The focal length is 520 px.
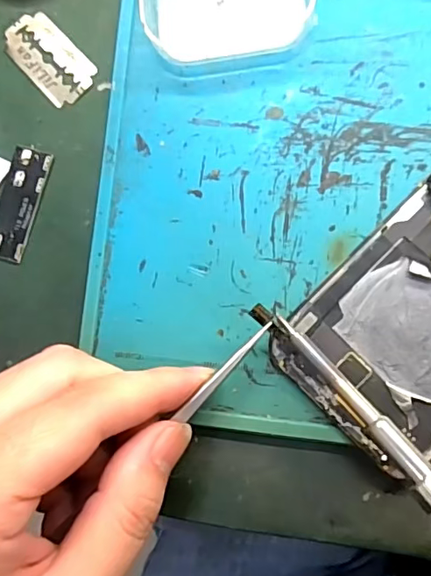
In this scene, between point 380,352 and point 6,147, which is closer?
point 380,352

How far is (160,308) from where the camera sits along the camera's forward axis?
192 mm

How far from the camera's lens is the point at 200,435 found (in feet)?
0.61

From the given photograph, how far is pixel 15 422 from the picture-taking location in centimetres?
14.4

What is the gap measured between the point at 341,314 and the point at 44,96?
0.468ft

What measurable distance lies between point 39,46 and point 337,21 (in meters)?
0.12

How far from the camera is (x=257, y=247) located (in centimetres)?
18.7

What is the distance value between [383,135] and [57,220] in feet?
0.41

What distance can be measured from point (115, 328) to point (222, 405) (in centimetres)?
4.8

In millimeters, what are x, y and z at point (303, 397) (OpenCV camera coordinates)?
(31, 38, 178)

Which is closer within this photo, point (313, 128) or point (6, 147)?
point (313, 128)

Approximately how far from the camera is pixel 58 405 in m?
0.15

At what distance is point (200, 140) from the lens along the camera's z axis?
19.5 centimetres

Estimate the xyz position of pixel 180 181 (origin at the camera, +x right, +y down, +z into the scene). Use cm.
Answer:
(-1.3, -4.0, 19.5)

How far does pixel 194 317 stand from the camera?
18.9cm

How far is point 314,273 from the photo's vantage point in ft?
0.60

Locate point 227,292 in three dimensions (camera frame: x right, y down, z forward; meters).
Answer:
(0.004, 0.002, 0.188)

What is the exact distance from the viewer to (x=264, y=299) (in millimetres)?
185

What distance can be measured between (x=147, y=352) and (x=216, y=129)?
0.09 metres

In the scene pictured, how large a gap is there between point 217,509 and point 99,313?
8.2 centimetres
